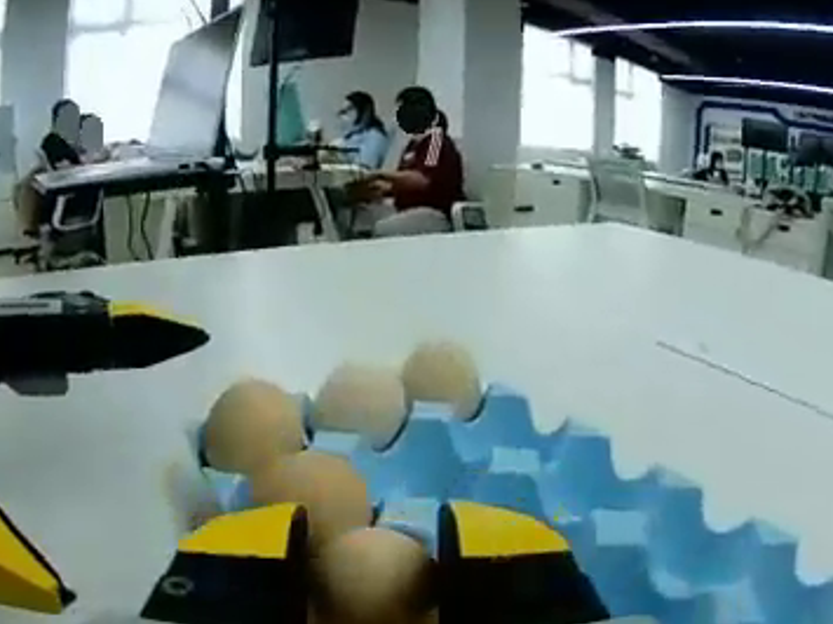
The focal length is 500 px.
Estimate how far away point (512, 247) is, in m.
0.733
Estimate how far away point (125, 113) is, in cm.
383.2
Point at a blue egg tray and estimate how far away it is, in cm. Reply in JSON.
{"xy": [728, 592], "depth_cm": 9.4}
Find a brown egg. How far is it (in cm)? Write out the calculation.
Pixel: (442, 374)
Opposite edges: (406, 361), (481, 389)
Size in the image = √((481 - 406)² + (389 - 361)²) = 80 px
True size ≈ 3.8 cm
Depth = focal length · true size / size in the image = 500 · 3.8 / 80 = 23.8 cm
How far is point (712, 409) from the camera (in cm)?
26.4
